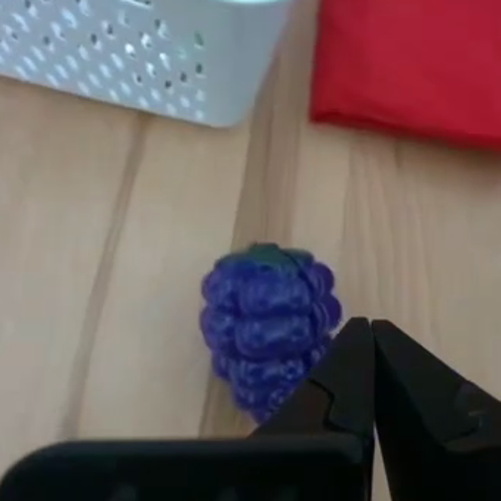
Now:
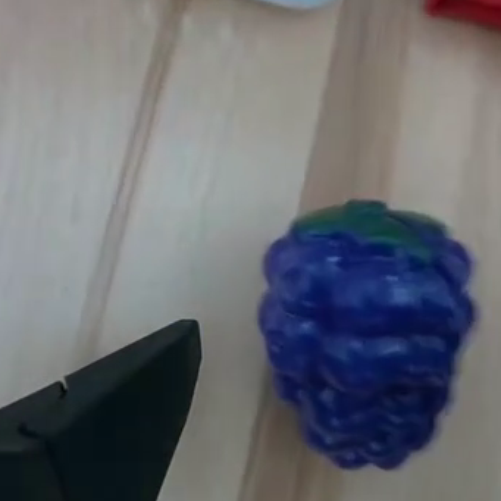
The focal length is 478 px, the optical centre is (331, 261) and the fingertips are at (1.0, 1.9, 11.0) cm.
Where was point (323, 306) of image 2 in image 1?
[235, 304]
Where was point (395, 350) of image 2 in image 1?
[279, 327]
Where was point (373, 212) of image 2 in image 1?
[268, 249]
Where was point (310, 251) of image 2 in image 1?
[227, 273]
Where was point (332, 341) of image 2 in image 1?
[243, 325]
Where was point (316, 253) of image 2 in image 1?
[231, 273]
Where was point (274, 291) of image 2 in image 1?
[208, 303]
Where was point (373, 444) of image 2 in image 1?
[274, 395]
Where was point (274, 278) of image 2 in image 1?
[207, 294]
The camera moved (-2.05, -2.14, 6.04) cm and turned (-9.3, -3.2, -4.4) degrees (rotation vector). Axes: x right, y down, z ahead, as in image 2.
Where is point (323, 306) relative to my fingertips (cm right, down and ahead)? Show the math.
In image 1: (235, 304)
Lens distortion: small
With the camera's turn undone = (235, 304) rotated by (9.3, 3.2, 4.4) degrees = (263, 220)
Shift in y = 220 - 306 = -86 px
Pixels from centre = 220 - 261 = -41 px
Depth = (focal length * move down - pixels from centre * move ahead) / shift = (478 * (-2.14) - (-41) * 6.04) / (-86) = (-1022.92 - (-247.64)) / (-86) = -775.28 / (-86) = 9.0 cm
Right of the camera = (x - centre x) * depth / focal length = (323 - 331) * 9.0 / 478 = -0.2 cm
Down from the camera = (y - centre y) * depth / focal length = (306 - 261) * 9.0 / 478 = 0.8 cm
From the fingertips = (right, down, depth) - fingertips = (-0.2, 0.8, 9.0) - (1.0, 1.9, 11.0) = (-1.2, -1.1, -2.0) cm
Between the fingers? maybe
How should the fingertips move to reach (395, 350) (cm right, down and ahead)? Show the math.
In image 1: (279, 327)
Lens distortion: small
With the camera's turn undone = (279, 327) rotated by (9.3, 3.2, 4.4) degrees = (304, 246)
Shift in y = 246 - 350 = -104 px
Pixels from centre = 246 - 261 = -15 px
Depth = (focal length * move down - pixels from centre * move ahead) / shift = (478 * (-2.14) - (-15) * 6.04) / (-104) = (-1022.92 - (-90.6)) / (-104) = -932.32 / (-104) = 9.0 cm
Right of the camera = (x - centre x) * depth / focal length = (395 - 331) * 9.0 / 478 = 1.2 cm
Down from the camera = (y - centre y) * depth / focal length = (350 - 261) * 9.0 / 478 = 1.7 cm
From the fingertips = (right, down, depth) - fingertips = (1.2, 1.7, 9.0) - (1.0, 1.9, 11.0) = (0.2, -0.2, -2.0) cm
Between the fingers? yes
